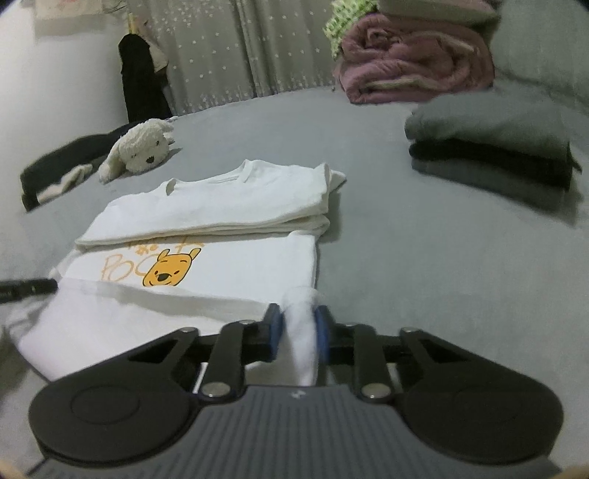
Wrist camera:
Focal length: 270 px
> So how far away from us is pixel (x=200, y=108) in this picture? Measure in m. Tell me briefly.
Pixel (x=200, y=108) sits about 2.2 metres away.
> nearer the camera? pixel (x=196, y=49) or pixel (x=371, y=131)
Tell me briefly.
It's pixel (x=371, y=131).
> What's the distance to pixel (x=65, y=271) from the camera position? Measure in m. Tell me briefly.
It's 0.3 metres away.
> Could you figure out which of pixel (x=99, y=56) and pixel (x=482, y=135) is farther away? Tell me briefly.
Pixel (x=99, y=56) is farther.
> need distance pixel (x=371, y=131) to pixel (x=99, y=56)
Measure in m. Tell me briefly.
It's about 2.6 metres.
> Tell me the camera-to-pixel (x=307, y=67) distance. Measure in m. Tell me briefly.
Maybe 2.0 metres.
